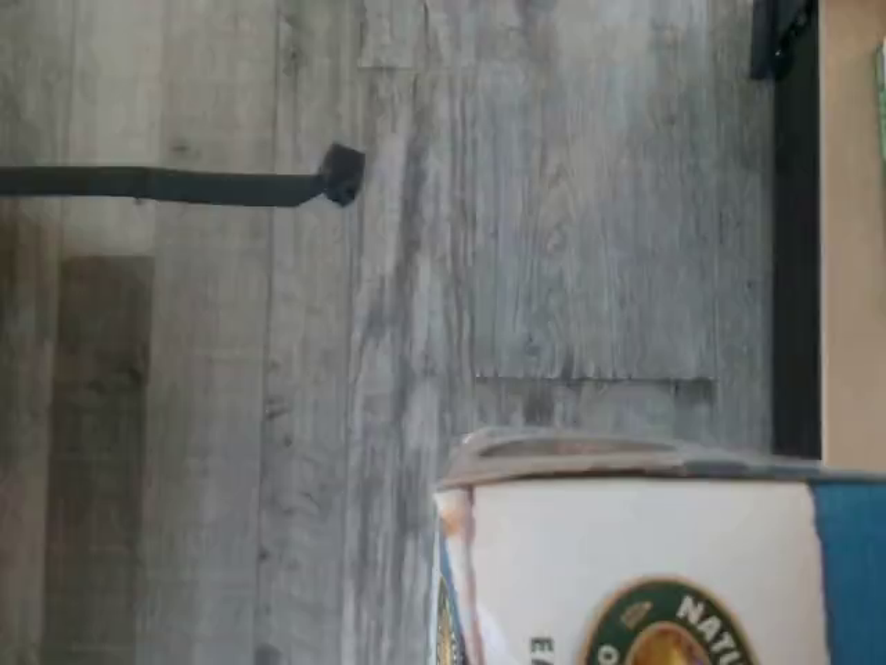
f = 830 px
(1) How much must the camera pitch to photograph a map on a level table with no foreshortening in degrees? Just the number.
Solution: 8
